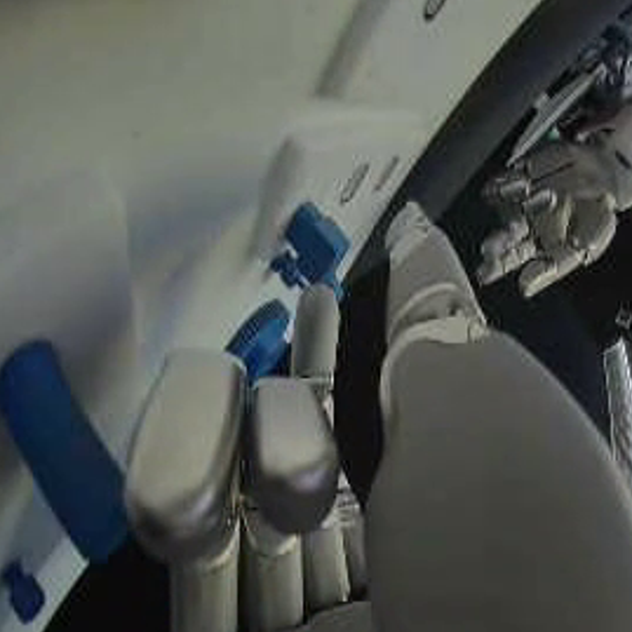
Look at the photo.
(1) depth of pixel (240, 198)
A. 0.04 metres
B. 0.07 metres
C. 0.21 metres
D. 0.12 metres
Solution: D. 0.12 metres
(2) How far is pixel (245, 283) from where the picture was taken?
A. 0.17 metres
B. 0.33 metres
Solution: A. 0.17 metres
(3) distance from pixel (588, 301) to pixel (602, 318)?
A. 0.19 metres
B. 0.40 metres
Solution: A. 0.19 metres
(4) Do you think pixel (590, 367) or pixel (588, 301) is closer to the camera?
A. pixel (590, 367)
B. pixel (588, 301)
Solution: A. pixel (590, 367)
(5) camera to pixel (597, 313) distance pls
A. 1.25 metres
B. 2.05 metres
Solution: B. 2.05 metres
